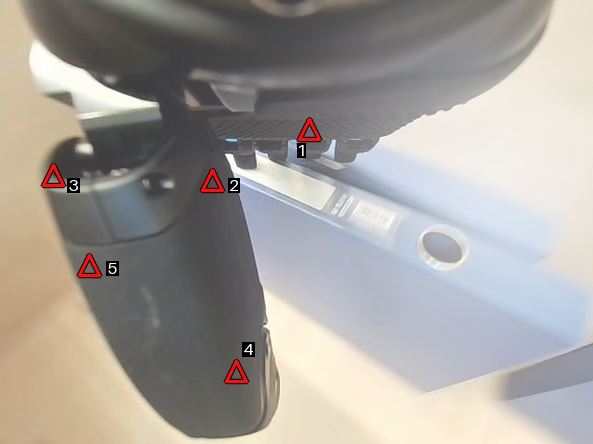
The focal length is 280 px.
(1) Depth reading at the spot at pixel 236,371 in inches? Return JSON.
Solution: {"estimate_in": 3.4}
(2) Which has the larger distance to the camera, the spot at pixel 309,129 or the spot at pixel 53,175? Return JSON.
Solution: {"estimate": "spot at pixel 309,129"}
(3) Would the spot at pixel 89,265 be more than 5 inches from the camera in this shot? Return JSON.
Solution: {"estimate": false}
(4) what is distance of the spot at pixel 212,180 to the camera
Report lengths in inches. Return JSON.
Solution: {"estimate_in": 2.6}
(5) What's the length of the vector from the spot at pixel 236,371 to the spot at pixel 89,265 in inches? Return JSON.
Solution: {"estimate_in": 2.0}
